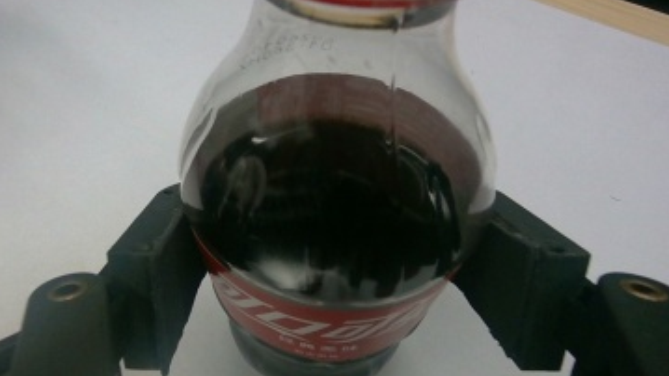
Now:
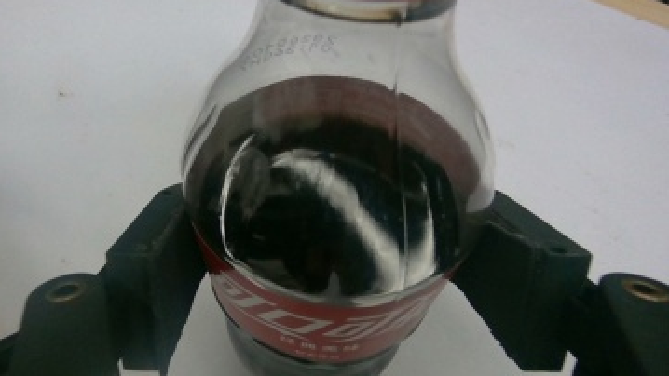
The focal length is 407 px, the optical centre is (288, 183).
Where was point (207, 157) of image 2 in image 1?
on the gripper
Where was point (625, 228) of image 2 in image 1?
hidden
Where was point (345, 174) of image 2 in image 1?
moved
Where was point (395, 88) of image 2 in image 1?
moved
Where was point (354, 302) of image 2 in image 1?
moved
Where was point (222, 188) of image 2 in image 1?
moved
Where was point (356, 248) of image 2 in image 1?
moved
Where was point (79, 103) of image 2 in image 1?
out of view
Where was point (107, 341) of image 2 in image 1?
on the gripper
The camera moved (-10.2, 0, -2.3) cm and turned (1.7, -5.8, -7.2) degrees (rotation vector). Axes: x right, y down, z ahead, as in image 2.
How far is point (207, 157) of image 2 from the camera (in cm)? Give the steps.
In image 1: it moves with the camera, so can't triangulate
Estimated depth ≈ 7.8 cm
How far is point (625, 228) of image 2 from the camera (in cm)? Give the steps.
In image 1: hidden, so can't triangulate
Estimated depth ≈ 21.0 cm
